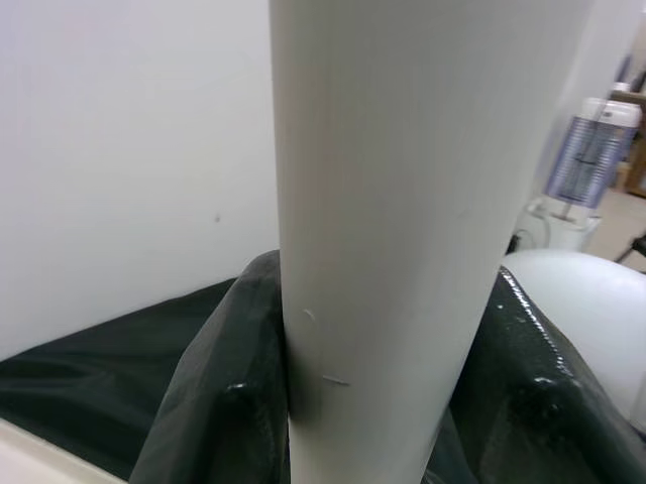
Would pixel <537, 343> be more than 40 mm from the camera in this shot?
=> yes
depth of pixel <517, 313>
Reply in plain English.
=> That's 63 mm.
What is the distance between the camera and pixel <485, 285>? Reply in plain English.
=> Somewhere near 59 mm.
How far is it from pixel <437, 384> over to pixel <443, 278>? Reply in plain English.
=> I'd say 21 mm.
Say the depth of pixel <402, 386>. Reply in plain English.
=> Close to 63 mm.
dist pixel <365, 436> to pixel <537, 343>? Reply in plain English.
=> Just about 32 mm.
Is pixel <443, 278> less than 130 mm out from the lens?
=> yes
